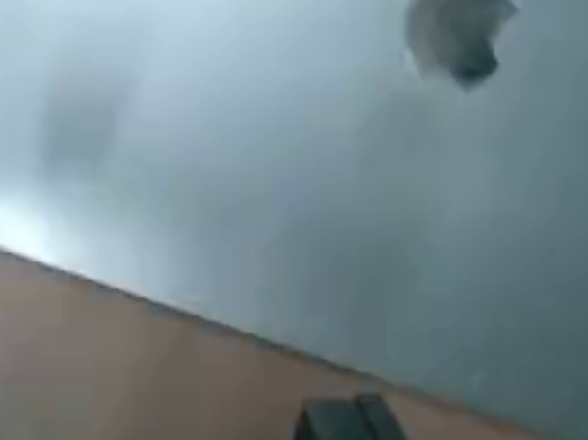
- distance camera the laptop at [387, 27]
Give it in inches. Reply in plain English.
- Depth: 9.8 inches.
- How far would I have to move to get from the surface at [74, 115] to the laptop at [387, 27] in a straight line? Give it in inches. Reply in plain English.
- Roughly 3.7 inches.
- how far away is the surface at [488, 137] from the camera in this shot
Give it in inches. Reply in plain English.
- 10.3 inches or so.
